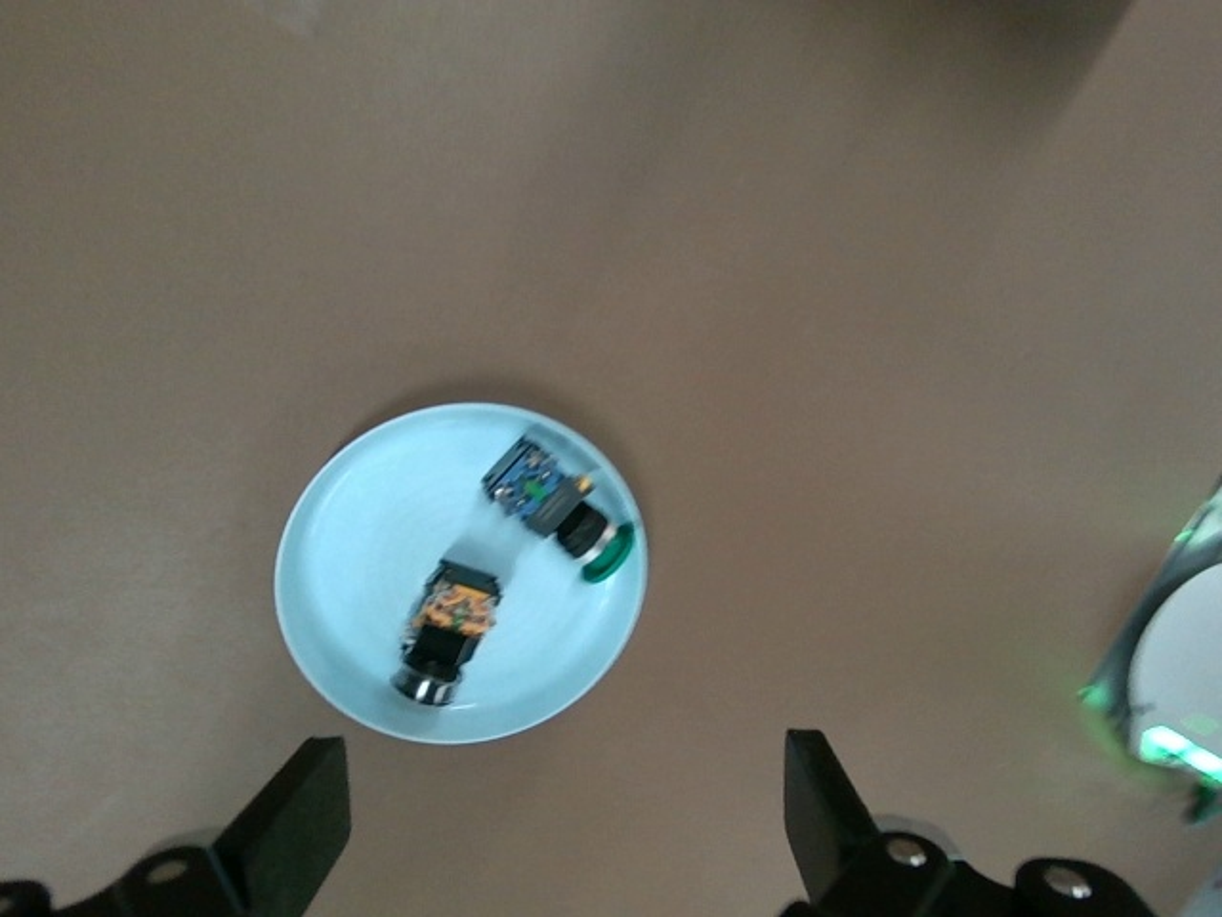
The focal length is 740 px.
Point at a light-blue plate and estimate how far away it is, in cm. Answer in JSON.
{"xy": [396, 505], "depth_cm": 37.5}
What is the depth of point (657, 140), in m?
0.37
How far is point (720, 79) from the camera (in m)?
0.37
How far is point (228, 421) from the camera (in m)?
0.35
